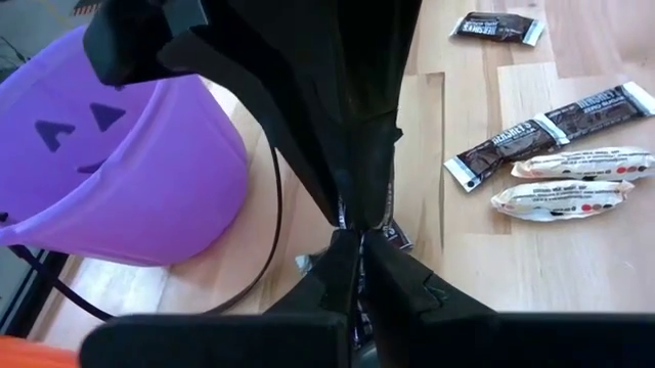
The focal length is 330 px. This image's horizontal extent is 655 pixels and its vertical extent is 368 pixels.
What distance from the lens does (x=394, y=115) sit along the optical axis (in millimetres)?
102

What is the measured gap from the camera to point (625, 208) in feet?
0.68

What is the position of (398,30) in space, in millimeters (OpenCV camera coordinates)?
(19, -45, 94)

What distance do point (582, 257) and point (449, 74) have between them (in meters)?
0.18

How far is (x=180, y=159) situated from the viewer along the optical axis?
0.667 feet

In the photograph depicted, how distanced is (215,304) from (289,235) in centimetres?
7.9

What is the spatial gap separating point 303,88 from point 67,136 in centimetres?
29.7

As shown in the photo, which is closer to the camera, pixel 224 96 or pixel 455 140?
pixel 455 140

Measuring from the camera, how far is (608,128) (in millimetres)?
233

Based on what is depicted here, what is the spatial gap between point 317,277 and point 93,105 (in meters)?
0.32

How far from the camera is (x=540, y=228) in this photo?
8.57 inches

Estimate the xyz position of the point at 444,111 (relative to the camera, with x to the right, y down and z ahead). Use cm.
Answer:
(9.7, -6.4, 28.2)

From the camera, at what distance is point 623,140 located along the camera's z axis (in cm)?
22.7

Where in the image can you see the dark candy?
(393, 235)

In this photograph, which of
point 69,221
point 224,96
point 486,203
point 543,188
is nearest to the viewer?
point 69,221

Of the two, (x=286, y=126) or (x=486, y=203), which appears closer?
(x=286, y=126)

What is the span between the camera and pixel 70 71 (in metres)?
0.27

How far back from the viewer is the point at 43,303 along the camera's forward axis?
1.034 feet
